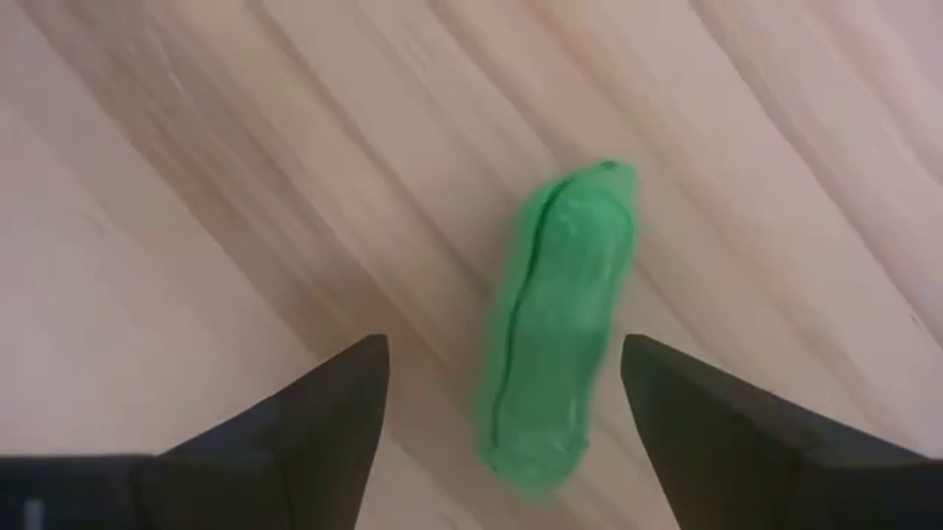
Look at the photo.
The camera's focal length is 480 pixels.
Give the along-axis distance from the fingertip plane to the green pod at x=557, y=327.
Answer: The approach-axis offset between the TCP and the green pod at x=557, y=327 is 0.2 in.
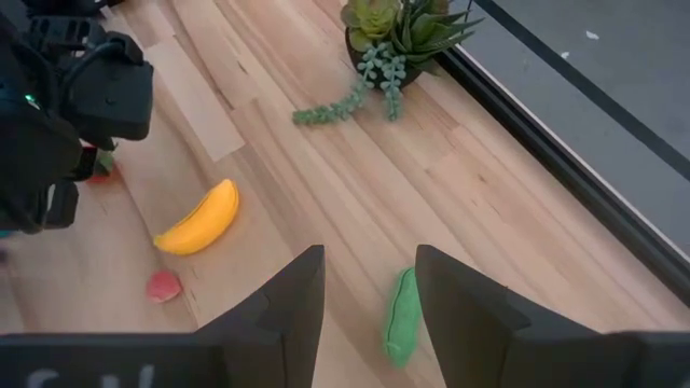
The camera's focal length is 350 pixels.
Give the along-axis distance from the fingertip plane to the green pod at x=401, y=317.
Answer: The approach-axis offset between the TCP and the green pod at x=401, y=317 is 6.0 in.
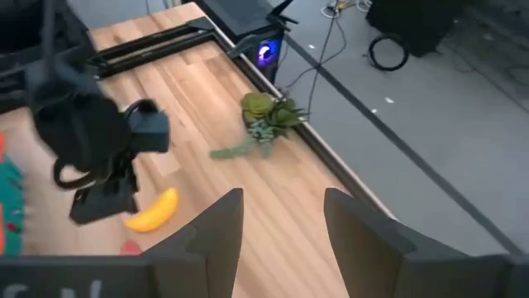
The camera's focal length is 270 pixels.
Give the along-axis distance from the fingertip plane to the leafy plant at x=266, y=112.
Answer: The approach-axis offset between the TCP and the leafy plant at x=266, y=112 is 16.6 in.
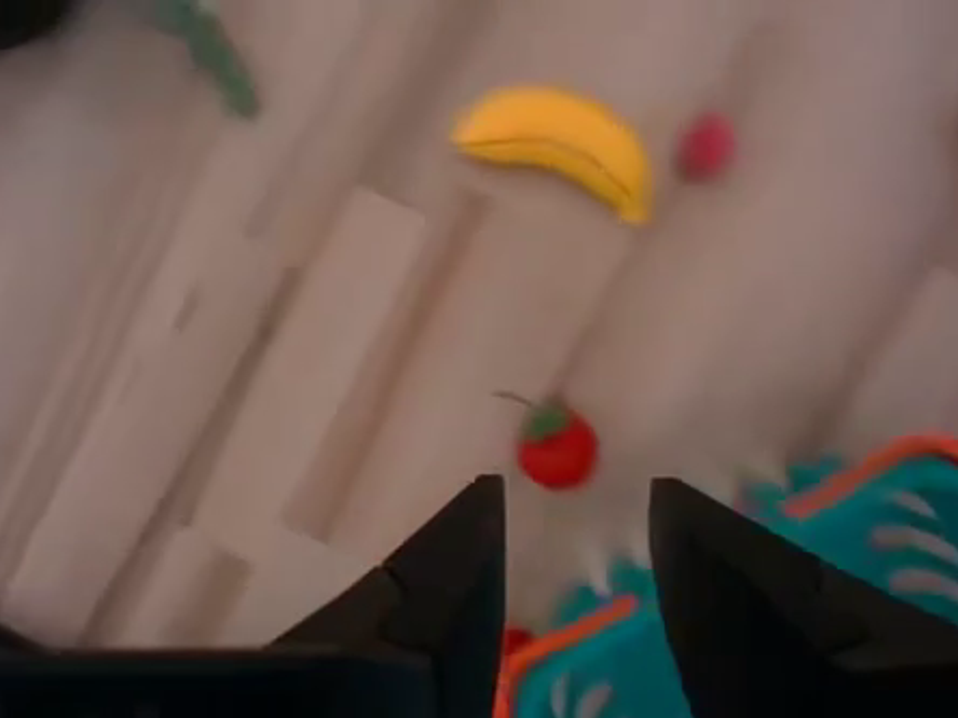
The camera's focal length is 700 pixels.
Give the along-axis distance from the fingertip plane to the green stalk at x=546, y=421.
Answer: The approach-axis offset between the TCP and the green stalk at x=546, y=421 is 8.5 in.
